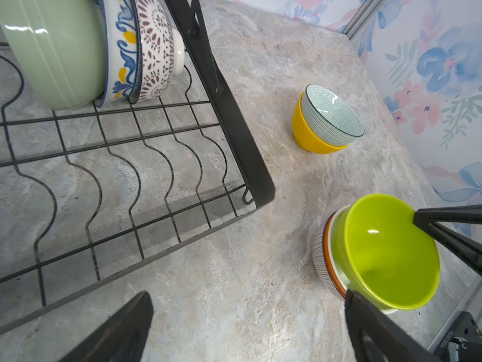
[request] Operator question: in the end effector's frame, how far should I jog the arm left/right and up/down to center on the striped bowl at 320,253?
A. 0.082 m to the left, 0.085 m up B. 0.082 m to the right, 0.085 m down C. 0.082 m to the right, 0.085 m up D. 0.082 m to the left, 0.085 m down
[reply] B. 0.082 m to the right, 0.085 m down
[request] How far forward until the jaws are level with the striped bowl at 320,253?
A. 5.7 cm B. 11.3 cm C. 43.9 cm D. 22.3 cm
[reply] B. 11.3 cm
